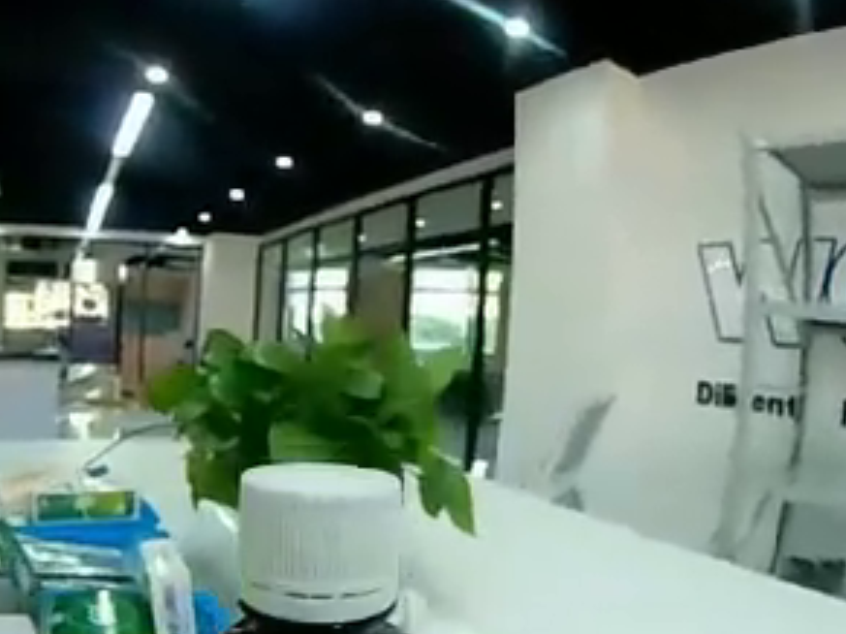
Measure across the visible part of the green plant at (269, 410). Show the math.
Real span ~ 30.5 cm
Endpoints: (151, 399), (438, 427)
Span in the image = sqrt((438 - 151)**2 + (427 - 399)**2) = 288 px
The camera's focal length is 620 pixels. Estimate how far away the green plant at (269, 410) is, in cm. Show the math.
Distance from the camera = focal length * real span / span in the image = 620 * 30.5 / 288 = 65.7 cm
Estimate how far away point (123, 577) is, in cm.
49.7
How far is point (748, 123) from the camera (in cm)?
206.4
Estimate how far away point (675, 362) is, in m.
2.46
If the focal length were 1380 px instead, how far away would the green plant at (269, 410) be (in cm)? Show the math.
Distance from the camera = focal length * real span / span in the image = 1380 * 30.5 / 288 = 146.1 cm
